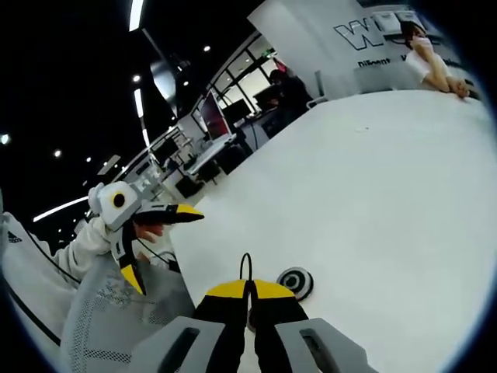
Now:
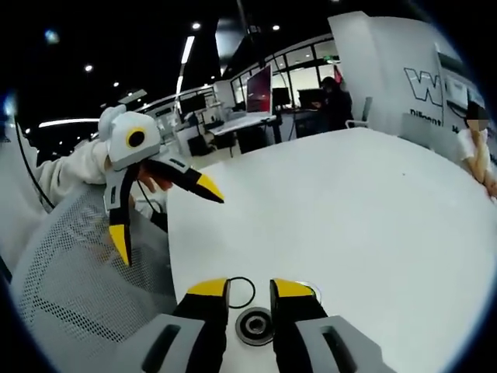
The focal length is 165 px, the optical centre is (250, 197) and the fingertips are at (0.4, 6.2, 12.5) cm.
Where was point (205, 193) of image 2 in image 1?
[186, 216]
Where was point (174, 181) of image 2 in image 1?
[162, 222]
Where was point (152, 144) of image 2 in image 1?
[133, 200]
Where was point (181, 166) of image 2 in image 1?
[161, 207]
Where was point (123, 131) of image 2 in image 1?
[107, 199]
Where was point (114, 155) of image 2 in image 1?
[108, 219]
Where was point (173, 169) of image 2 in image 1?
[156, 212]
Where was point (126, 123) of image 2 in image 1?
[106, 192]
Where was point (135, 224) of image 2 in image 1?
[152, 274]
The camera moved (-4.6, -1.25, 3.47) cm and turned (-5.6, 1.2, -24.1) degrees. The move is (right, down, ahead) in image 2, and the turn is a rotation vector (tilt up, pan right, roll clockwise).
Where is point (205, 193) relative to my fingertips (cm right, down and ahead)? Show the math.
Match in image 1: (186, 216)
Lens distortion: too large to triangulate
Estimated depth ≈ 22.4 cm
Right of the camera ≈ -6.3 cm
Down from the camera ≈ -0.6 cm
From the fingertips = (right, down, depth) − fingertips = (-6.3, -0.6, 22.4) − (0.4, 6.2, 12.5) = (-6.7, -6.8, 9.9) cm
Between the fingers? no
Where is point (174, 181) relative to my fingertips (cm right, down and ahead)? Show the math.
Match in image 1: (162, 222)
Lens distortion: too large to triangulate
Estimated depth ≈ 22.7 cm
Right of the camera ≈ -11.4 cm
Down from the camera ≈ -2.4 cm
From the fingertips = (right, down, depth) − fingertips = (-11.4, -2.4, 22.7) − (0.4, 6.2, 12.5) = (-11.8, -8.6, 10.2) cm
Between the fingers? no
